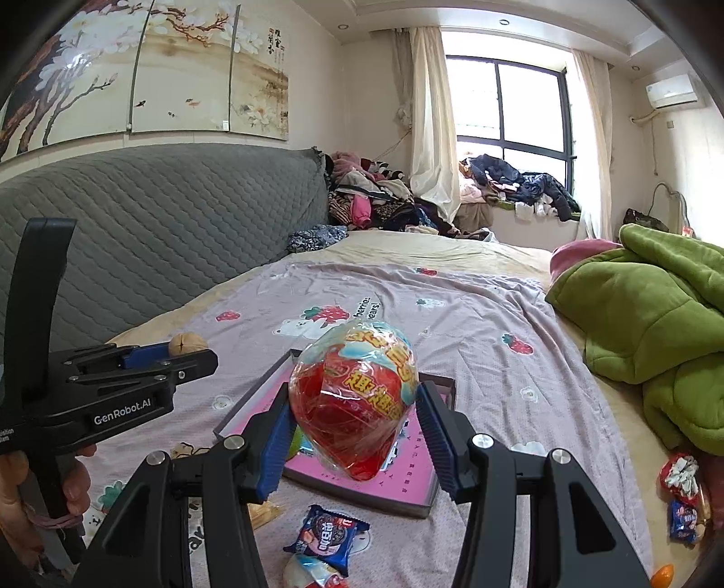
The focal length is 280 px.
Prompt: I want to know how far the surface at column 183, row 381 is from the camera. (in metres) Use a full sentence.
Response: From the viewpoint of this photo, the surface at column 183, row 381 is 0.148 metres away.

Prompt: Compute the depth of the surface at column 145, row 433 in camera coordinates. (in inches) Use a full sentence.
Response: The distance from the camera to the surface at column 145, row 433 is 12.6 inches.

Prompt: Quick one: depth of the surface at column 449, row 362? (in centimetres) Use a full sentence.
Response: The z-distance from the camera to the surface at column 449, row 362 is 50.0 centimetres.

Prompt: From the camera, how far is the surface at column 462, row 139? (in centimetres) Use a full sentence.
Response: The camera sees the surface at column 462, row 139 at a depth of 264.1 centimetres.

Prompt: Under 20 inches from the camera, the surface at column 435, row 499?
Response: yes

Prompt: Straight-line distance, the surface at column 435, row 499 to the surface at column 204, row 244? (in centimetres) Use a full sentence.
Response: As the crow flies, the surface at column 435, row 499 to the surface at column 204, row 244 is 104.5 centimetres.

